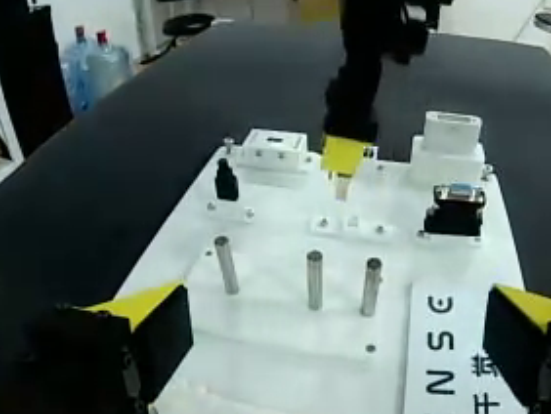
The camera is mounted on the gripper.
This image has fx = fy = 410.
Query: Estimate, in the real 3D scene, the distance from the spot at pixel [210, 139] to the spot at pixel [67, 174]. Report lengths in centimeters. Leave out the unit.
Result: 15.2
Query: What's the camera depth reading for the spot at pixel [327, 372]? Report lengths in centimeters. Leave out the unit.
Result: 19.9
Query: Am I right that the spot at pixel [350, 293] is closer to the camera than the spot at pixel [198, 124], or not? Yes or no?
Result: Yes.
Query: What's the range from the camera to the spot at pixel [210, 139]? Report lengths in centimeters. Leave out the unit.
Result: 41.1
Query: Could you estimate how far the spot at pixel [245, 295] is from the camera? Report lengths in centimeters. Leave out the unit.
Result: 23.9
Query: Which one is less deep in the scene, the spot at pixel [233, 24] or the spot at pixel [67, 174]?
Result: spot at pixel [67, 174]
